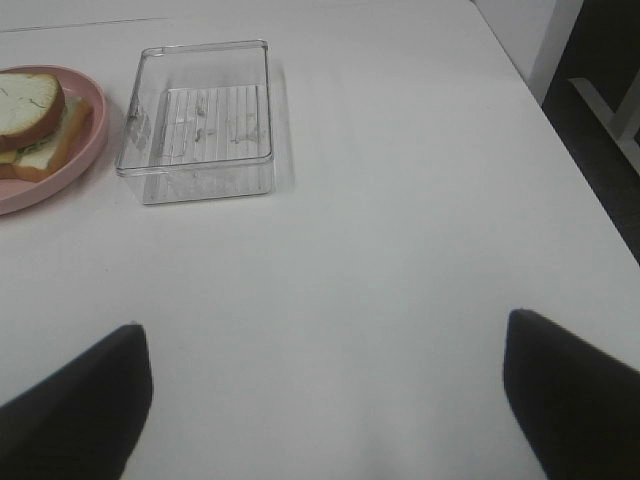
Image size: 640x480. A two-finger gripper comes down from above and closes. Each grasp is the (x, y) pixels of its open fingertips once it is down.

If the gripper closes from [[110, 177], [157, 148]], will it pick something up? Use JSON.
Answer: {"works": true}

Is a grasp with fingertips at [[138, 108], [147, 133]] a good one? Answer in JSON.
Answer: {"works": false, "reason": "too_narrow"}

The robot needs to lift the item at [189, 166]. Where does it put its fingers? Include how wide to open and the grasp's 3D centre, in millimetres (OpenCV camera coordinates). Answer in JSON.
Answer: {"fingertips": [[115, 130], [166, 124]], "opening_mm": 49, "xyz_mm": [-174, -92, 489]}

